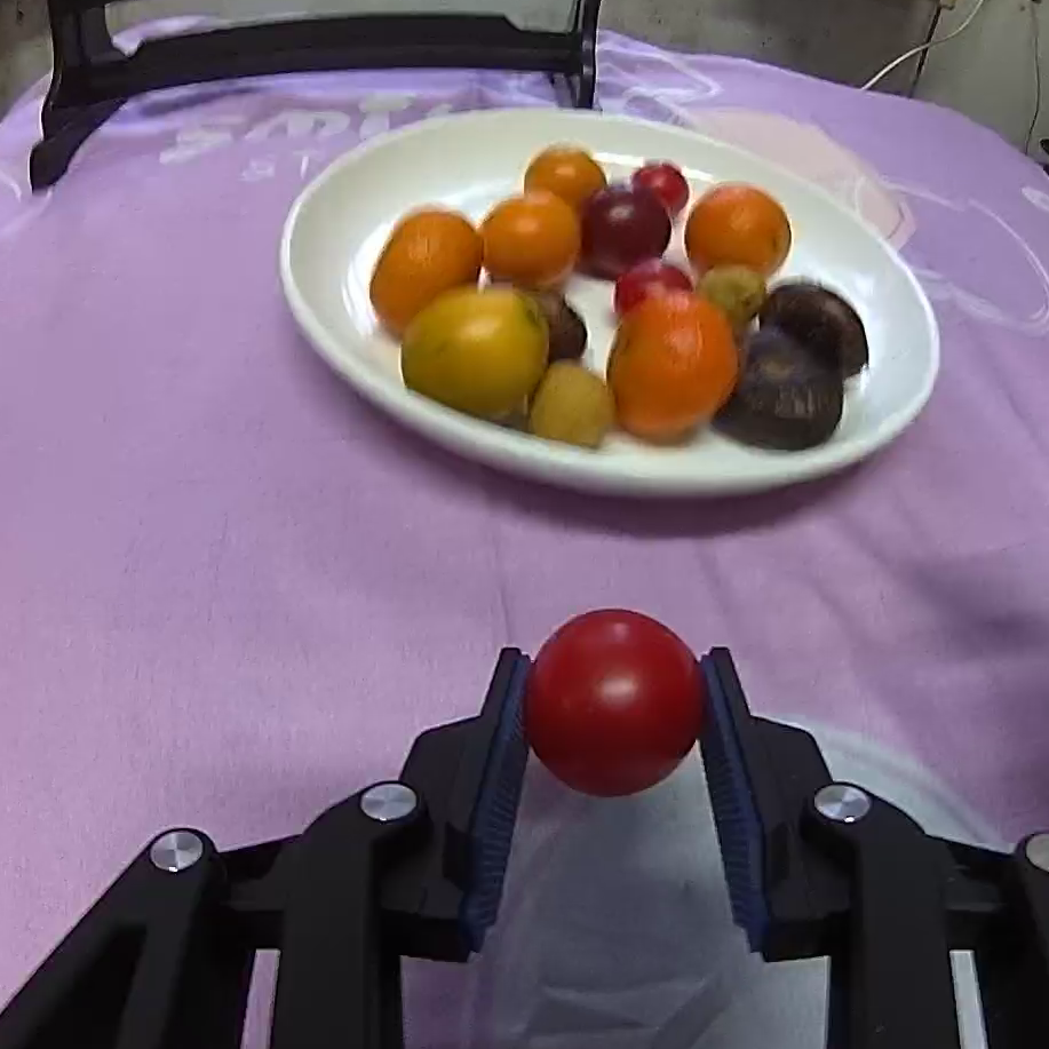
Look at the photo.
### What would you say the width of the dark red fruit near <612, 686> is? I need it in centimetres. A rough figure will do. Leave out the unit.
3

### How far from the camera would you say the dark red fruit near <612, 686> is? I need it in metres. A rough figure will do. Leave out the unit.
0.10

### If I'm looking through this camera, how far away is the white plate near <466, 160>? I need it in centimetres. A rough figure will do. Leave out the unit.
31

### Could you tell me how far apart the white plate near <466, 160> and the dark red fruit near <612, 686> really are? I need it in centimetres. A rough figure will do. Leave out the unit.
29

